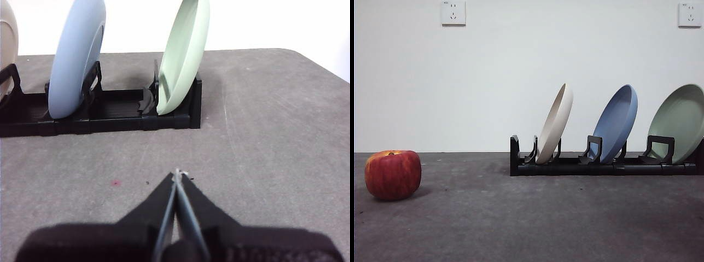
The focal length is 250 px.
Are my finger tips less than 200 millimeters off from the rack at pixel [99, 115]? Answer: no
